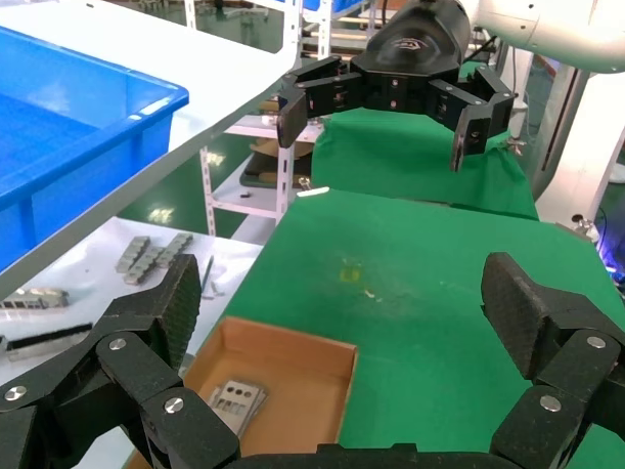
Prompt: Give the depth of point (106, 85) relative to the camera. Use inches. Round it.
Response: roughly 17 inches

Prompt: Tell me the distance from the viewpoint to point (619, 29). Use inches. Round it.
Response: roughly 20 inches

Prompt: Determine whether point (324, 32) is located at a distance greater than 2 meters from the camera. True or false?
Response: false

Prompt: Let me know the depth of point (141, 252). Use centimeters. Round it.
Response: roughly 89 centimeters

